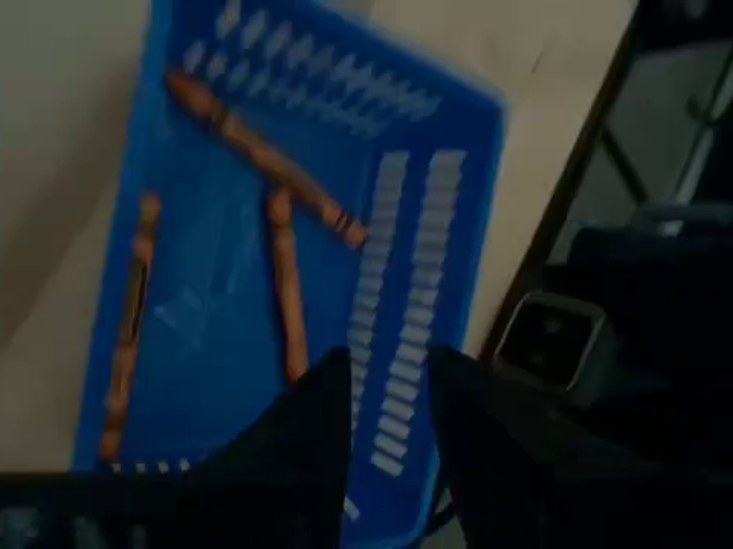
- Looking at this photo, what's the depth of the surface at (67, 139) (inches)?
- 5.5 inches.
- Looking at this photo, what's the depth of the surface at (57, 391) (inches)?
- 5.8 inches.
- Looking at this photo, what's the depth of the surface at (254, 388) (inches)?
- 7.4 inches.
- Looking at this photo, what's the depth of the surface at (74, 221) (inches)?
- 5.7 inches.
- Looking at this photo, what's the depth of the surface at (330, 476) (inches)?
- 2.6 inches.
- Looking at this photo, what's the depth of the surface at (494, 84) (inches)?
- 9.5 inches.
